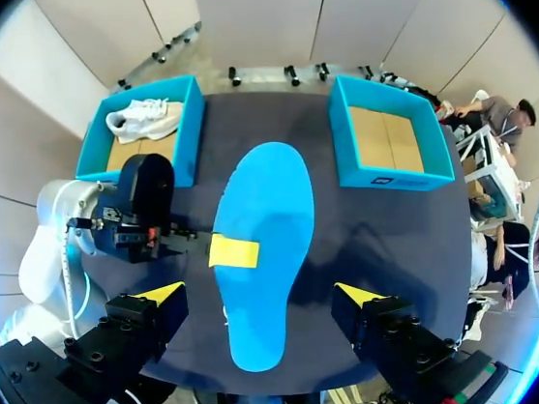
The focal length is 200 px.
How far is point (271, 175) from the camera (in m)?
0.184
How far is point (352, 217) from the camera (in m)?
0.525
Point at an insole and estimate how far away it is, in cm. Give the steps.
Position in the image: (271, 237)
Endpoints: (211, 244), (301, 266)
Size in pixels = sqrt((301 - 211)**2 + (266 - 244)**2) = 93 px
Real size ~ 7.8 cm
Depth = focal length * real size / size in pixels = 200 * 7.8 / 93 = 16.8 cm
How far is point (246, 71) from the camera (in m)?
1.534
